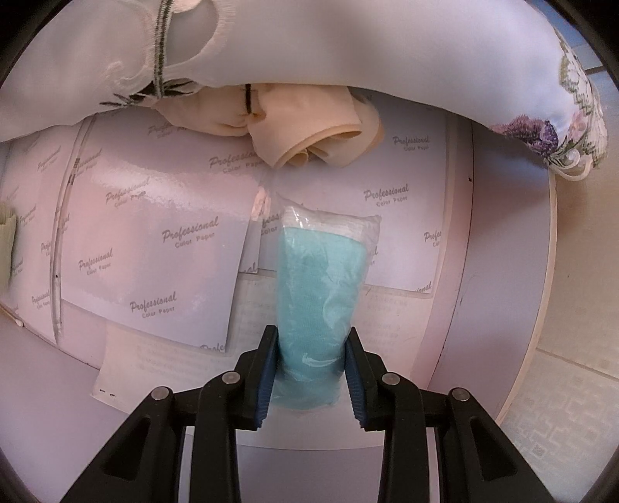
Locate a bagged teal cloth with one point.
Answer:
(321, 294)

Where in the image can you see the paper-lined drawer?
(499, 271)

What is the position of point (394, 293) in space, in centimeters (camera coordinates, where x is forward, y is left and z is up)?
(17.3, -6.8, -1.9)

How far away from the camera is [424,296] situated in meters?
0.18

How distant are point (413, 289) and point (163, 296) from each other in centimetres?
18.9

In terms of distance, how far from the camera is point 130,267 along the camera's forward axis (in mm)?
141

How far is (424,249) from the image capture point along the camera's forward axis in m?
0.17

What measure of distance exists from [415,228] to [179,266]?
17.8 centimetres

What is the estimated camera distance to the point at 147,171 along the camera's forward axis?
0.446 feet

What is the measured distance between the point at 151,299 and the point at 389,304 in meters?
0.18

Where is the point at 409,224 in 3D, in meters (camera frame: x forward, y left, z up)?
(0.171, -0.081, 0.034)

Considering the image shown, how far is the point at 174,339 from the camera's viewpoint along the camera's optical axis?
5.95 inches

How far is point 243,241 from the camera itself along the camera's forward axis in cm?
15.3

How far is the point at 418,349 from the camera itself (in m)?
0.18

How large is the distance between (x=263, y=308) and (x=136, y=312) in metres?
0.10

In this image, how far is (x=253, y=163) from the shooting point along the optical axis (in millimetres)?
150
